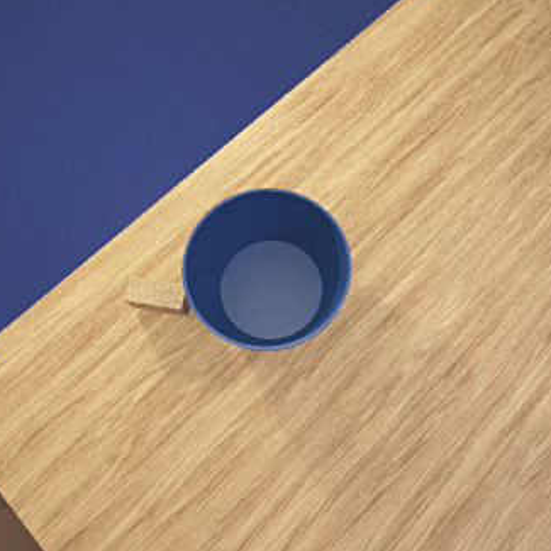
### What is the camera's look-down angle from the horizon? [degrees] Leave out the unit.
74

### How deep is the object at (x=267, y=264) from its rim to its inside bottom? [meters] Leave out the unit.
0.095

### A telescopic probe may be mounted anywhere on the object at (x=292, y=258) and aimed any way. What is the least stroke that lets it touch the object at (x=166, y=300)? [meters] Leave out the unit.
0.016

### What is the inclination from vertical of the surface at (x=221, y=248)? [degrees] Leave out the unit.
17

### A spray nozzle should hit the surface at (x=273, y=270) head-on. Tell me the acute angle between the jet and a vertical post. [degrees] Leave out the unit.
0

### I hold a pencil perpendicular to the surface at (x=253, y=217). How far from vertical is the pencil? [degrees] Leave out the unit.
76

